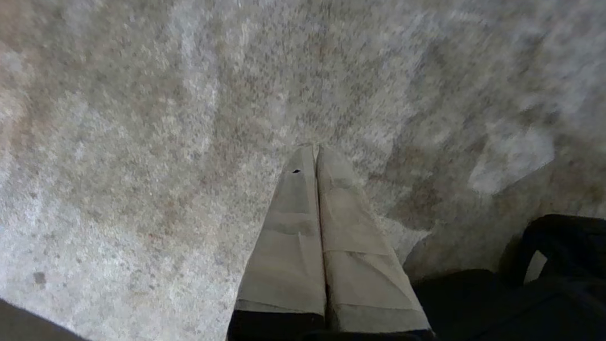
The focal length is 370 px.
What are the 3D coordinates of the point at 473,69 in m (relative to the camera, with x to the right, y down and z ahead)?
(0.191, -0.114, 0.429)

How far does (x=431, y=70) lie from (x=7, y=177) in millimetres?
555

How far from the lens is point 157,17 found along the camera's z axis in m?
0.401

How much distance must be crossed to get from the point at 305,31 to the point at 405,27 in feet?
0.362

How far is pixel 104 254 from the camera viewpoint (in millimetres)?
504

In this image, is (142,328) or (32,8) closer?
(32,8)

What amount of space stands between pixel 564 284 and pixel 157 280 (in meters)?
0.477

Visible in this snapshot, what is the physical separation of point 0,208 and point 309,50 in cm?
46.7

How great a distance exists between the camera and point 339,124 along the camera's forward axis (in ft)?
1.470

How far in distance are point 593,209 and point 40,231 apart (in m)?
0.741

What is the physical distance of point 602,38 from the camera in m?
0.421

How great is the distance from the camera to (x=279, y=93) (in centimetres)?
43.3

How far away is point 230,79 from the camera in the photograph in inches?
16.78

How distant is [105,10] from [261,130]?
8.64 inches

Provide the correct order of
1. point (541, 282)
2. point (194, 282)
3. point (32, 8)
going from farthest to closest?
point (194, 282) → point (32, 8) → point (541, 282)

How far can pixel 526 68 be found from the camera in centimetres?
43.0

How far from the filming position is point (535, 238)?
1.555ft

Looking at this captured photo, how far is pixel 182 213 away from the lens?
0.483 meters

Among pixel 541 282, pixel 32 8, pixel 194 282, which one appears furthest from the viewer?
pixel 194 282

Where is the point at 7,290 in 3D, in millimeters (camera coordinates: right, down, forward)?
(-447, 182, 523)

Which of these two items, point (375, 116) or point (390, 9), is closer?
point (390, 9)

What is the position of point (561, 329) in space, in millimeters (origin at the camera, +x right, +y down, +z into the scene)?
(191, 118, 283)

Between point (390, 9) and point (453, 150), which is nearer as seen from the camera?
point (390, 9)
